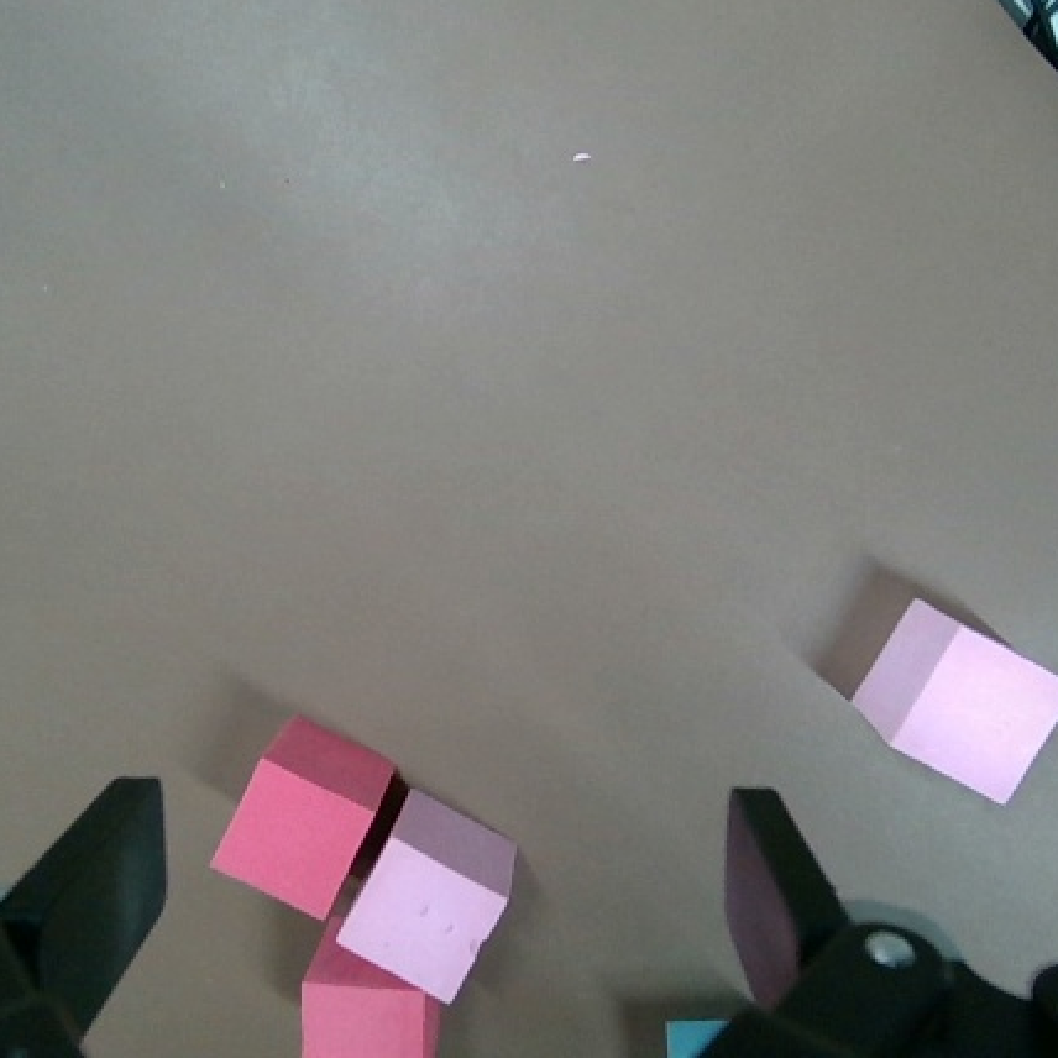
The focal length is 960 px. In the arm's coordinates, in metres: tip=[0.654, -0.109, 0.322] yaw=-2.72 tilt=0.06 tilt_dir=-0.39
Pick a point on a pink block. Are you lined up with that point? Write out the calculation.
Pink block: pixel (952, 698)
Spot straight below the gripper: (513, 567)
Error right in the image ≈ 0.197 m
Error up in the image ≈ -0.052 m
Image right, in the arm's axes = (cos(yaw), sin(yaw)) = (cos(-2.72), sin(-2.72)) = (-0.912, -0.409)
Image up, in the arm's axes = (-sin(yaw), cos(yaw)) = (0.409, -0.912)
Move = error right × image right + error up × image up = 0.197 × (-0.912, -0.409) + (-0.052) × (0.409, -0.912) = (-0.201, -0.033) m
Target = tip + move = (0.654, -0.109) + (-0.201, -0.033) = (0.453, -0.142) m
Length of the move = √((-0.201)² + (-0.033)²) = 0.204 m
Lined up (within 0.02 m)? 0.204 ≥ 0.02, so no
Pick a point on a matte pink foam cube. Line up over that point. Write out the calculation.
Matte pink foam cube: pixel (297, 829)
Spot straight below the gripper: (513, 567)
Error right in the image ≈ -0.100 m
Error up in the image ≈ -0.114 m
Image right, in the arm's axes = (cos(yaw), sin(yaw)) = (cos(-2.72), sin(-2.72)) = (-0.912, -0.409)
Image up, in the arm's axes = (-sin(yaw), cos(yaw)) = (0.409, -0.912)
Move = error right × image right + error up × image up = -0.100 × (-0.912, -0.409) + (-0.114) × (0.409, -0.912) = (0.045, 0.145) m
Target = tip + move = (0.654, -0.109) + (0.045, 0.145) = (0.699, 0.036) m
Length of the move = √(0.045² + 0.145²) = 0.152 m
Lined up before the move (within 0.02 m)? 0.152 ≥ 0.02, so no
